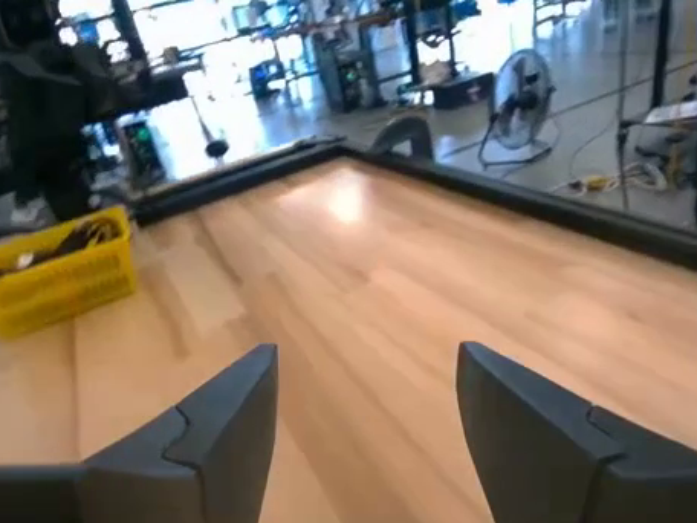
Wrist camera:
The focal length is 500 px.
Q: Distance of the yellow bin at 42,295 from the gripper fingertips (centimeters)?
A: about 41.5 centimeters
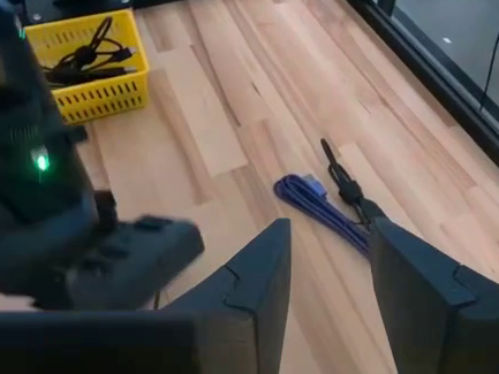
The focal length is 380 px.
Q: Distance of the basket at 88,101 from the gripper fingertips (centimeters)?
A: about 36.4 centimeters
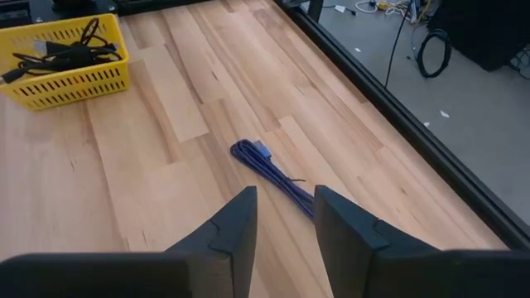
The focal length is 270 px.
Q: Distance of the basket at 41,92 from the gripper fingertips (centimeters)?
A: about 37.0 centimeters
